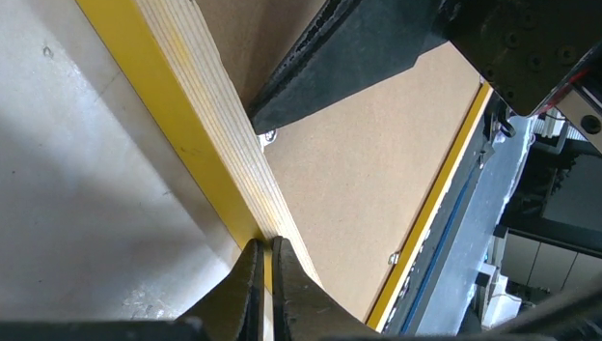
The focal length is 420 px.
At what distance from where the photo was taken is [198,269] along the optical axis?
0.142 metres

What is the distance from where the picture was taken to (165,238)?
0.126 metres

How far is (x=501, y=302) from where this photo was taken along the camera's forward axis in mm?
1103

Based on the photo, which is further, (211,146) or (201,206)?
(201,206)

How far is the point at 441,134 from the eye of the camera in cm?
34.4

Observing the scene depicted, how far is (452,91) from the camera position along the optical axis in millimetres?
342

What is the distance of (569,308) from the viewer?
0.081 m

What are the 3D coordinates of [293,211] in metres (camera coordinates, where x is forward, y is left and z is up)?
(0.185, 0.004, -0.018)

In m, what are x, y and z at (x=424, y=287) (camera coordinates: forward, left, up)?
(0.471, -0.138, -0.131)

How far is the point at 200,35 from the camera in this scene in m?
0.095

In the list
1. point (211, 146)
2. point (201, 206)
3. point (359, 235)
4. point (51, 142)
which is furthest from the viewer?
point (359, 235)

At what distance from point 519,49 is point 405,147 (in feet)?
0.487

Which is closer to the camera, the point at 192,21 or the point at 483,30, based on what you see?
the point at 192,21

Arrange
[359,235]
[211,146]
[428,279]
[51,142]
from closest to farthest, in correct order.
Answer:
1. [51,142]
2. [211,146]
3. [359,235]
4. [428,279]

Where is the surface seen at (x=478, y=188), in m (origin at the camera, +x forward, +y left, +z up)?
(0.612, -0.250, -0.027)

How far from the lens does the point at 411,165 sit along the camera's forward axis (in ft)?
0.985

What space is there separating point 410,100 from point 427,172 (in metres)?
0.090

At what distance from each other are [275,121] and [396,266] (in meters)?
0.226

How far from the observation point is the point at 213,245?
0.147m

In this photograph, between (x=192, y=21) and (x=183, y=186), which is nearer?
(x=192, y=21)

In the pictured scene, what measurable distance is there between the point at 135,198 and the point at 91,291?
0.028 m

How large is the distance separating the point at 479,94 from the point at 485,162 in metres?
0.218

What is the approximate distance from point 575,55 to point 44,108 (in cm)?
13.5
